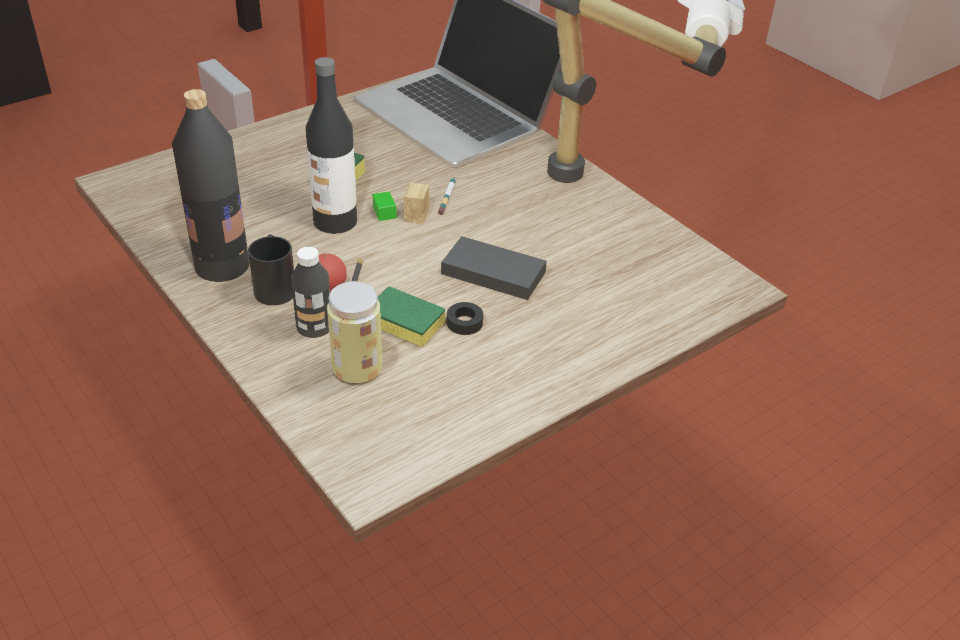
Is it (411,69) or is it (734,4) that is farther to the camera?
(411,69)

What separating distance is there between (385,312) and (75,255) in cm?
182.8

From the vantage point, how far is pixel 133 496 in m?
2.376

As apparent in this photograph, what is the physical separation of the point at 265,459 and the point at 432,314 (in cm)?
106.9

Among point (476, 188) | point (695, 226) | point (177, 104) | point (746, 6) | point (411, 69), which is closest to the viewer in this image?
point (476, 188)

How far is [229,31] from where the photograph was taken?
4202 millimetres

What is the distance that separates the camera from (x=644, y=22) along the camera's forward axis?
170.1 cm

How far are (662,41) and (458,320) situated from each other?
59.4 centimetres

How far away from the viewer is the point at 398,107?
2.074 meters

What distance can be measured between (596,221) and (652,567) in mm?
875

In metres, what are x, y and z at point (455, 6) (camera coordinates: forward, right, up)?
(2.153, -0.051, 0.656)

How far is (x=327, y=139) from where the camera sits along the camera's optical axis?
1641 millimetres

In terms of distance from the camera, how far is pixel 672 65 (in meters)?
4.117

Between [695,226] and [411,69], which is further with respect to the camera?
[411,69]

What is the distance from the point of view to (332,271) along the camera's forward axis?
1604 mm

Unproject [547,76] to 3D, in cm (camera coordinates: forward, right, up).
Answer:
(200.3, 13.1, 47.4)

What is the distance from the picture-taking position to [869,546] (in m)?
2.345
